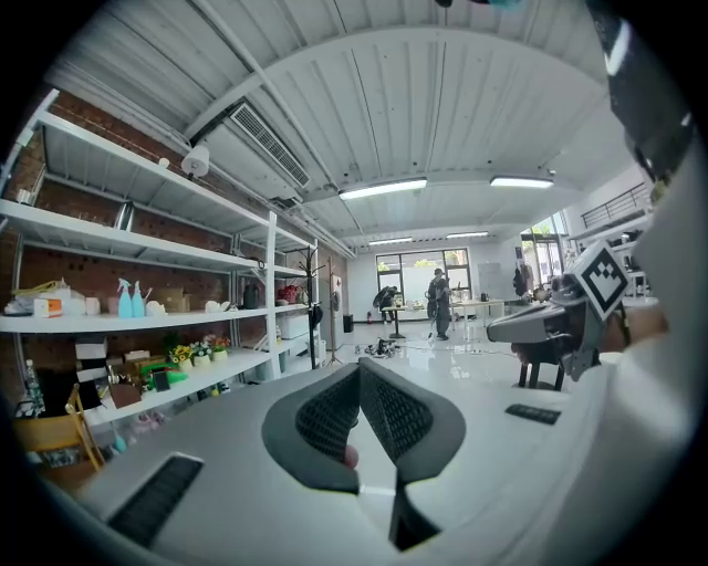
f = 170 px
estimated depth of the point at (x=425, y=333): 4.0m
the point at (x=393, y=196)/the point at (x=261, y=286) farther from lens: the point at (x=393, y=196)
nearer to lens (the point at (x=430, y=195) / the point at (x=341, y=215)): the point at (x=430, y=195)
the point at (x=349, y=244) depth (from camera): 5.5m
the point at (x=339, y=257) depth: 5.4m
